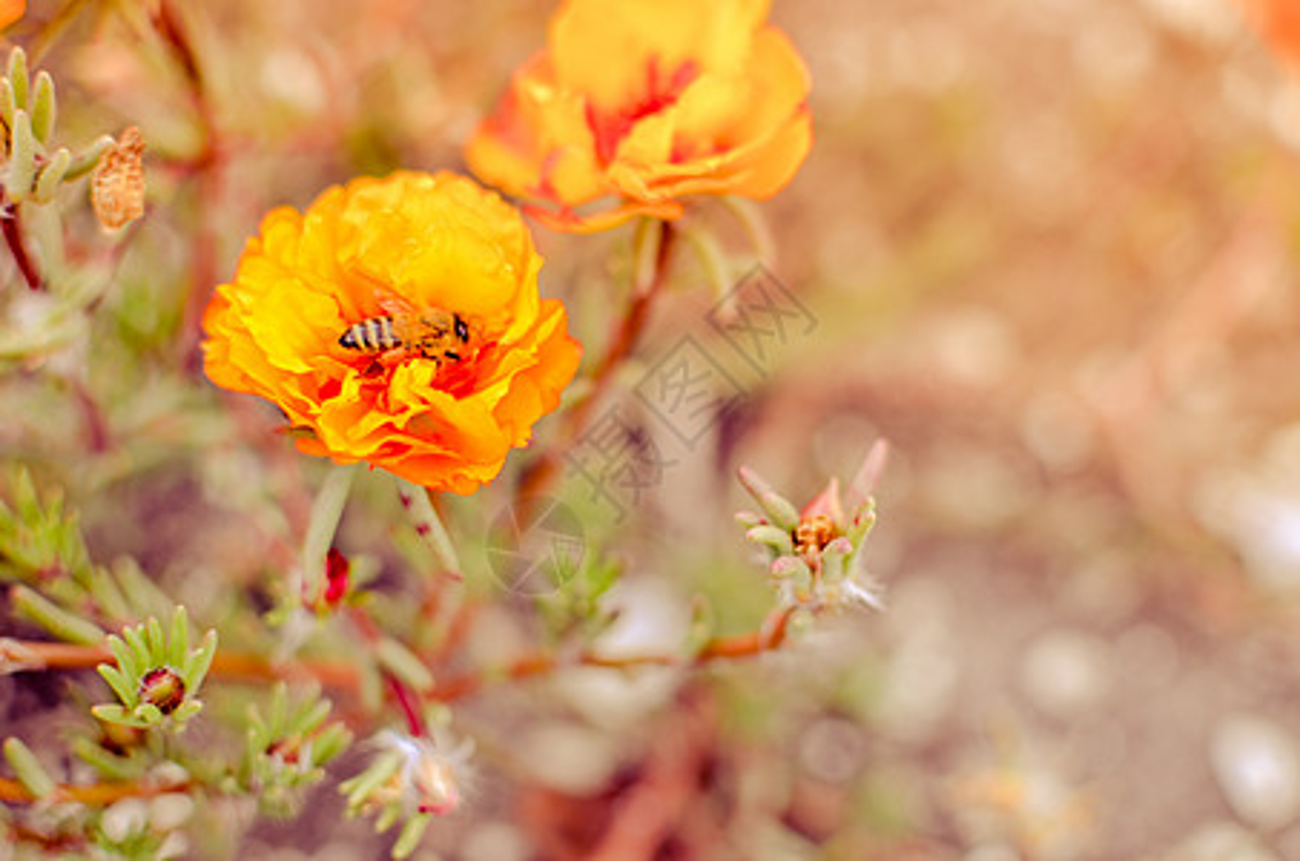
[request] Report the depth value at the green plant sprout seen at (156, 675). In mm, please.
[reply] 186
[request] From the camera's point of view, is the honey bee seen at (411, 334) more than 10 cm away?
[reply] yes
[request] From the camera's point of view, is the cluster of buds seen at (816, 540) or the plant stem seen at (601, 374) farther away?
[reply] plant stem
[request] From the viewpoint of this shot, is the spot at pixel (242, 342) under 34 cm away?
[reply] yes
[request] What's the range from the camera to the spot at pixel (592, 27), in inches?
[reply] 7.7
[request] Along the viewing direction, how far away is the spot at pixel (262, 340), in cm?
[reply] 17.2
